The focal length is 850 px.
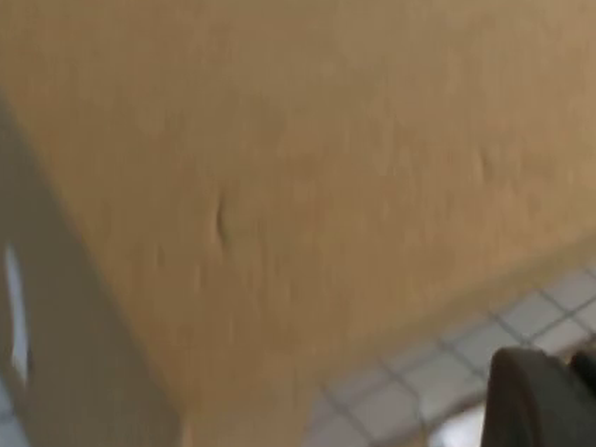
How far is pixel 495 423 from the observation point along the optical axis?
11.4 centimetres

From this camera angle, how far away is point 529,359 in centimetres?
11.6

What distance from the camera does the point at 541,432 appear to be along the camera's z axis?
3.71 inches

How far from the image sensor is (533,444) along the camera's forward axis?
9.3cm
